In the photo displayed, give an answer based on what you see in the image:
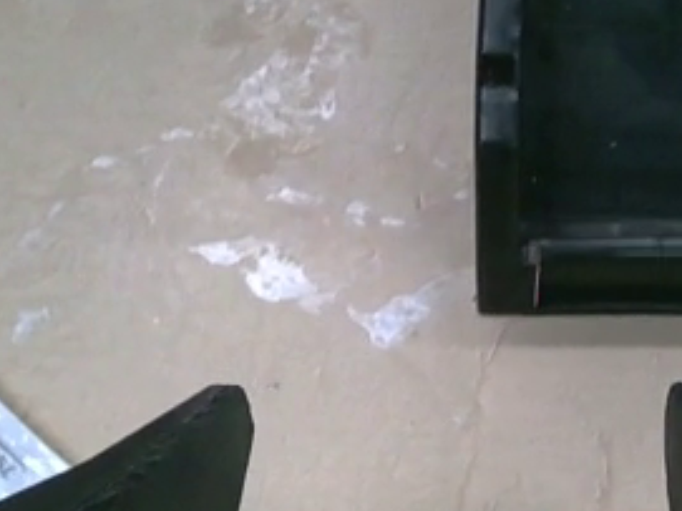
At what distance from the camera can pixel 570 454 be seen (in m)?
0.279

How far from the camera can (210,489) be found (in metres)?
0.131

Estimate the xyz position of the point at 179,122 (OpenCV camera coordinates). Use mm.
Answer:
(-45, -39, 294)

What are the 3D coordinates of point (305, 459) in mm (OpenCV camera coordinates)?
(-9, 59, 291)

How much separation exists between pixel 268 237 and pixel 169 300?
3.4 centimetres

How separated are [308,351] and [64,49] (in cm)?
11.2

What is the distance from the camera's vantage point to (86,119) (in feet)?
0.978

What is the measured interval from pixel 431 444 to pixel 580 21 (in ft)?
0.424

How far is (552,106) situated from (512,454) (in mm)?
101

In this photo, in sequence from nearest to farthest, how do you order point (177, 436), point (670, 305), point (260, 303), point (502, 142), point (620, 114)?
point (177, 436) → point (502, 142) → point (670, 305) → point (620, 114) → point (260, 303)

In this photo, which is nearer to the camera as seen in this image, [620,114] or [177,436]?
[177,436]

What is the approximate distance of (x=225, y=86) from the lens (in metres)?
0.292

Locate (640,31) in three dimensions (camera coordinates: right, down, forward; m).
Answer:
(0.085, -0.064, 0.269)

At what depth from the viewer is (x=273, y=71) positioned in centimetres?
28.9

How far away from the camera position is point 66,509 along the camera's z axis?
0.098 m

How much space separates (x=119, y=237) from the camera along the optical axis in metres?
0.297

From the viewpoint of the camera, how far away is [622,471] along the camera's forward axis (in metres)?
0.277

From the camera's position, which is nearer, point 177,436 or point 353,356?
point 177,436

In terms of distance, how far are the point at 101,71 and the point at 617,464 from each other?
0.188 metres

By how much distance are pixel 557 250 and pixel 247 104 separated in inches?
4.21

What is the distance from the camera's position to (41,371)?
30.2cm

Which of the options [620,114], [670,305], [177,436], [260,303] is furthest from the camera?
[260,303]

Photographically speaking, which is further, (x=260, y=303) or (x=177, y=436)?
(x=260, y=303)
